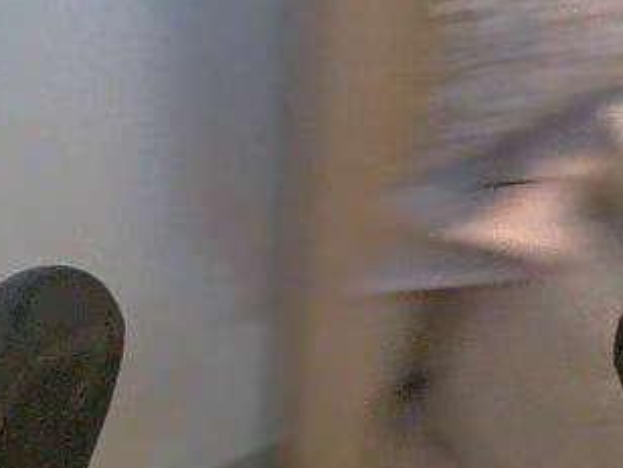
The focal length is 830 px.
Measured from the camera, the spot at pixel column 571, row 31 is 47.5 cm away.
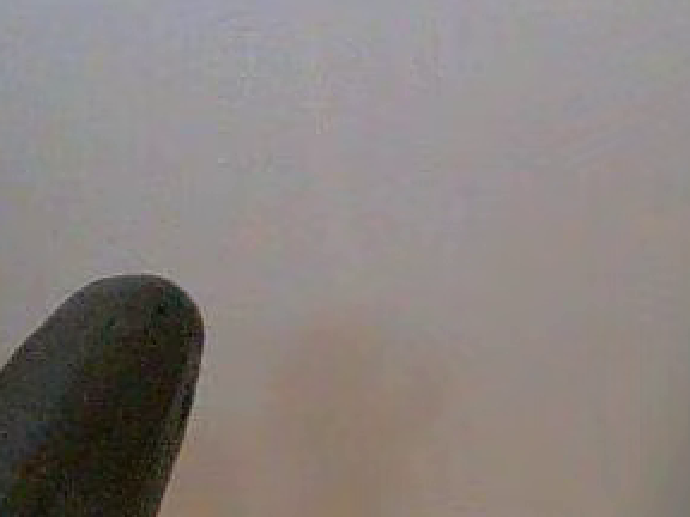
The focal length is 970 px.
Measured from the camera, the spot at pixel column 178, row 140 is 57.6 cm away.
